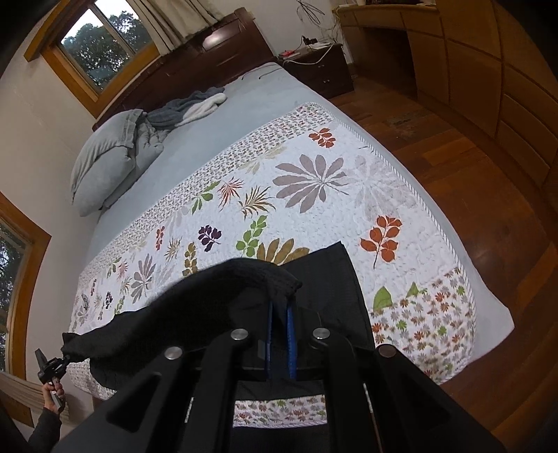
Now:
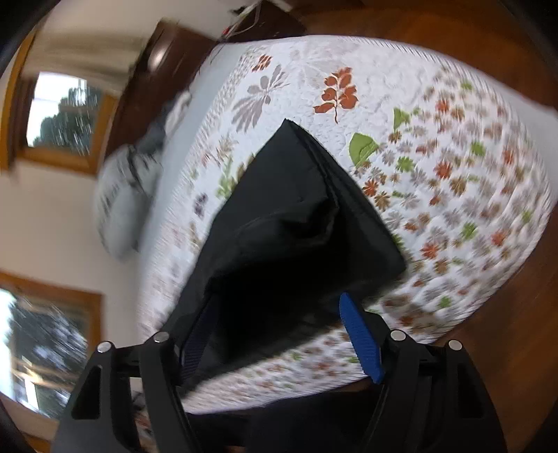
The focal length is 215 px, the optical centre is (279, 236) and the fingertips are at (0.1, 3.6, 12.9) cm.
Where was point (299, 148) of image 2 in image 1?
[350, 283]
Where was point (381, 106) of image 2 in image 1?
[406, 274]
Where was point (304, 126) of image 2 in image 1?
[349, 252]
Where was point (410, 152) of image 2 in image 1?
[408, 318]
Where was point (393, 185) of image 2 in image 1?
[390, 333]
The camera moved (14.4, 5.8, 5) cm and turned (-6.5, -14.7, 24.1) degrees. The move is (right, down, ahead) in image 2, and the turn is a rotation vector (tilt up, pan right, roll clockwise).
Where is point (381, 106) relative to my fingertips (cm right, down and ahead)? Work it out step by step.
Same point in image 1: (406, 274)
Lens distortion: too large to triangulate
Depth ≈ 15.4 cm
Right of the camera ≈ 9.4 cm
Down from the camera ≈ -11.9 cm
Offset = (right, down, depth) − fingertips = (9.4, -11.9, 15.4) − (0.1, 3.6, 12.9) = (9.3, -15.5, 2.5) cm
Between the fingers? no
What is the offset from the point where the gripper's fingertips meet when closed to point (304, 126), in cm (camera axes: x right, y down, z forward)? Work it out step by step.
Same point in image 1: (349, 252)
Lens distortion: noticeable, but triangulation still works here
Without the rotation = (349, 252) rotated by (6.5, 14.7, -24.1) degrees = (411, 182)
Parallax in x = 411 − 304 = 107 px
Pixels from centre = 411 − 279 = 132 px
Depth = (focal length × move right − pixels from centre × move ahead) / parallax = (215 × 14.4 − 132 × 5) / 107 = (3096 − 660) / 107 = 2436 / 107 = 22.8 cm
Right of the camera ≈ 3.0 cm
Down from the camera ≈ -13.0 cm
Offset = (right, down, depth) − fingertips = (3.0, -13.0, 22.8) − (0.1, 3.6, 12.9) = (2.9, -16.6, 9.9) cm
Between the fingers? no
